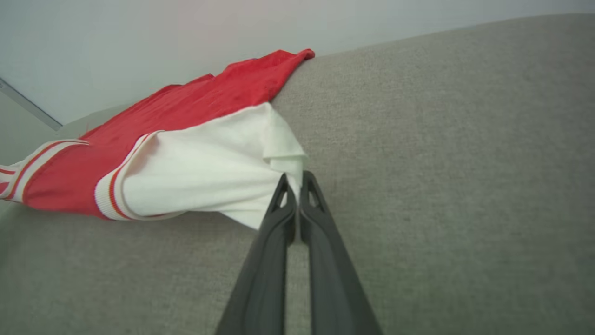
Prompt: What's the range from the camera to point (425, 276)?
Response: 11.9 centimeters.

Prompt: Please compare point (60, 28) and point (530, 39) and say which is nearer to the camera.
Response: Point (530, 39).

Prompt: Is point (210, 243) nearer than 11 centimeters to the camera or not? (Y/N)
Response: N.

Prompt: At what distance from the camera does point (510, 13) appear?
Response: 37.1 centimeters.

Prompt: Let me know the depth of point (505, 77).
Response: 19.1 centimeters.

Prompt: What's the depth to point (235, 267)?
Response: 15.1 centimeters.

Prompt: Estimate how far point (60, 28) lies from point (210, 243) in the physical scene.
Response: 73.1 centimeters.

